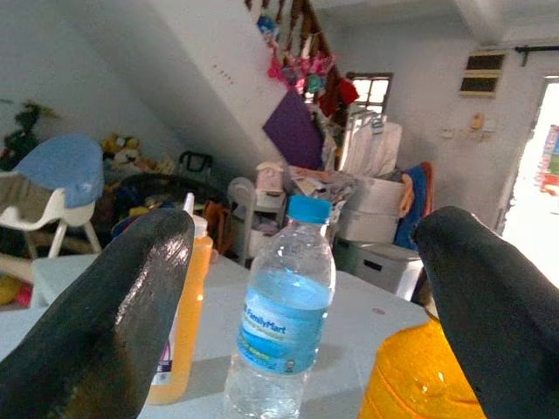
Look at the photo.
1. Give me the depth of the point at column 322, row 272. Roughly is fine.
roughly 25cm
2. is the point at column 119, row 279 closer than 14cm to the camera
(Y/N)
Y
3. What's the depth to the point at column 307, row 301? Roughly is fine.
roughly 24cm
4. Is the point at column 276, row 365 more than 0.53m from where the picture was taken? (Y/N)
N
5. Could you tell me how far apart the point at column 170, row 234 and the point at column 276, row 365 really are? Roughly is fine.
roughly 20cm
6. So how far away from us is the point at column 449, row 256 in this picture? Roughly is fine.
roughly 8cm
